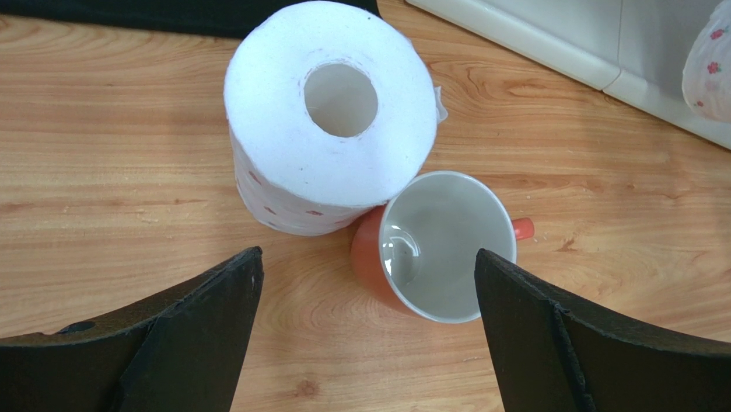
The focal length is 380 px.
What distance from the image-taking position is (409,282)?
296 millimetres

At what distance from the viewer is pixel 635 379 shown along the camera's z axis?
0.195 ft

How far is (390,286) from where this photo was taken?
187mm

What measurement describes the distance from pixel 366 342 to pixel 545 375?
0.20 metres

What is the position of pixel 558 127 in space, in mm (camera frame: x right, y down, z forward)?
(193, -79, 375)

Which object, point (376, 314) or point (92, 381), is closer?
point (92, 381)

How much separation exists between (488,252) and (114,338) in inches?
4.47

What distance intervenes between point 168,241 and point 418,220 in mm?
174

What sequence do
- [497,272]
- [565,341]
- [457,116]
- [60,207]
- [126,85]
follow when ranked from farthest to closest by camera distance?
[457,116], [126,85], [60,207], [497,272], [565,341]

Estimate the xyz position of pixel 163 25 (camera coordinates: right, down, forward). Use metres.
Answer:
(-0.147, -0.131, 0.277)

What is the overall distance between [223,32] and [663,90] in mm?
434

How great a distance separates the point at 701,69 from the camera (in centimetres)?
30.6

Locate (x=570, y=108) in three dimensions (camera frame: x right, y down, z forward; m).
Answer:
(0.211, -0.100, 0.385)

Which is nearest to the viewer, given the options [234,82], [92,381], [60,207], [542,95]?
[92,381]

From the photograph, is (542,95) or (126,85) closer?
(126,85)

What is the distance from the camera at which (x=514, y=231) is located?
8.41 inches

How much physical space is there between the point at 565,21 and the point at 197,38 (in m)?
0.34

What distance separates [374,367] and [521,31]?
324mm

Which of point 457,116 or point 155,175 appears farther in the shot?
point 457,116

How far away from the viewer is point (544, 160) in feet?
1.19

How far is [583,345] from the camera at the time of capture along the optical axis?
0.243 ft

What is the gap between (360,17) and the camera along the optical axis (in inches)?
7.85

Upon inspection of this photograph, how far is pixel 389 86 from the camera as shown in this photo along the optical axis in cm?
19.6
